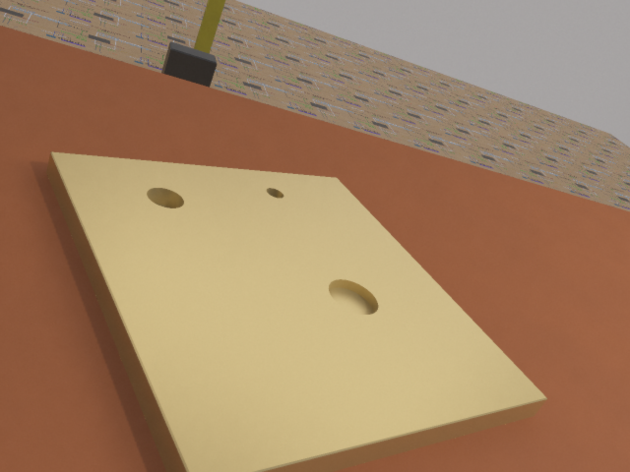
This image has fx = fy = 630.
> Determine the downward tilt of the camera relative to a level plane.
28°.
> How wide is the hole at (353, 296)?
0.026 meters.
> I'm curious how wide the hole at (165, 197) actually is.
0.018 meters.
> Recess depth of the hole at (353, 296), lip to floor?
0.005 meters.
